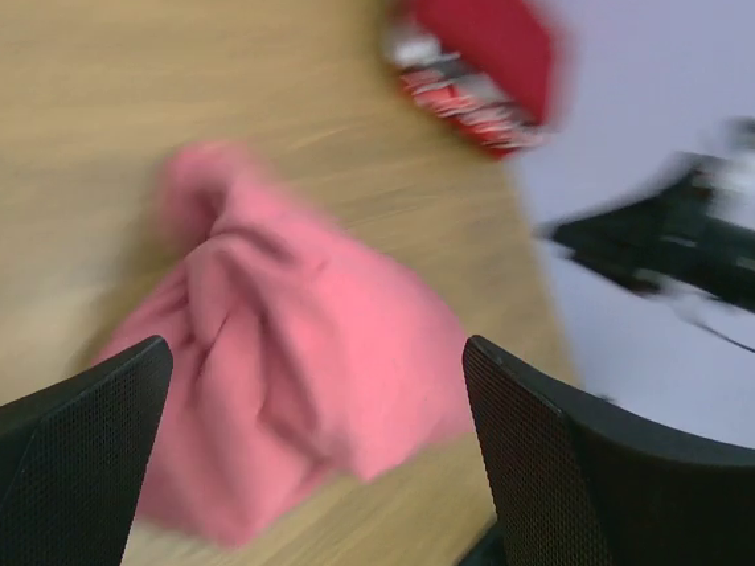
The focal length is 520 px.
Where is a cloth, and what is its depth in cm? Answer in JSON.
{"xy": [319, 353], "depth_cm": 33.3}
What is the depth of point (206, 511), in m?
0.33
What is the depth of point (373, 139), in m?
0.60
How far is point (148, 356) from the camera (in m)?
0.13
